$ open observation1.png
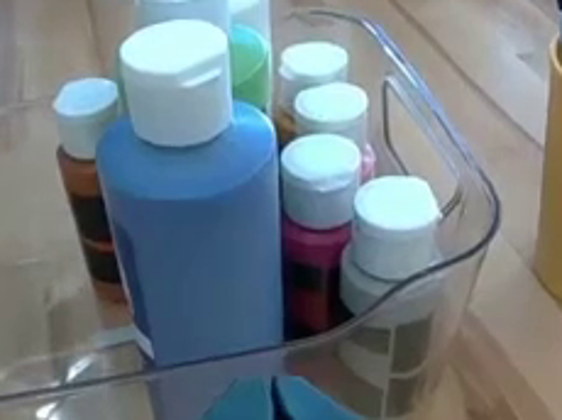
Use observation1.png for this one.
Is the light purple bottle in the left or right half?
Left
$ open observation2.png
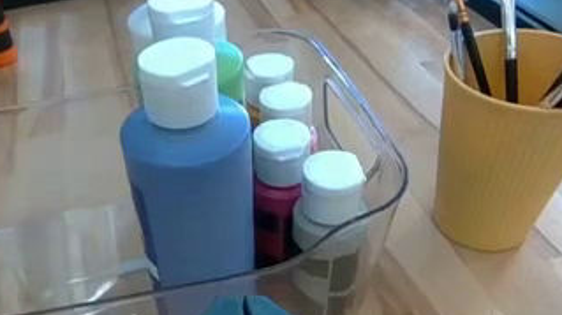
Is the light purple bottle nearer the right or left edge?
Left
